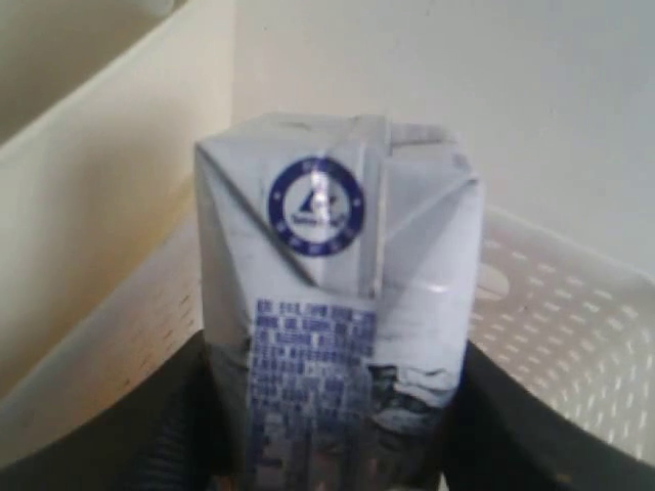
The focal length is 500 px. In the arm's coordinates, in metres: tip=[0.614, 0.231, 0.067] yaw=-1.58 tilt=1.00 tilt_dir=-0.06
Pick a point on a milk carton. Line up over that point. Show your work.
Milk carton: pixel (339, 307)
Where the gripper would land: (332, 367)
Error right in the image ≈ -0.005 m
Error up in the image ≈ -0.009 m (measured in the arm's xy plane; from this camera angle, the point appears above the landing spot)
Image right, in the arm's axes = (cos(yaw), sin(yaw)) = (cos(-1.58), sin(-1.58)) = (-0.009, -1.000)
Image up, in the arm's axes = (-sin(yaw), cos(yaw)) = (1.000, -0.009)
Move = error right * image right + error up * image up = -0.005 * (-0.009, -1.000) + (-0.009) * (1.000, -0.009) = (-0.009, 0.005) m
New position = tip + move = (0.614, 0.231) + (-0.009, 0.005) = (0.605, 0.236) m
Distance to move = sqrt((-0.009)^2 + 0.005^2) = 0.010 m
Lined up already (within 0.02 m)? 0.010 < 0.02, so yes
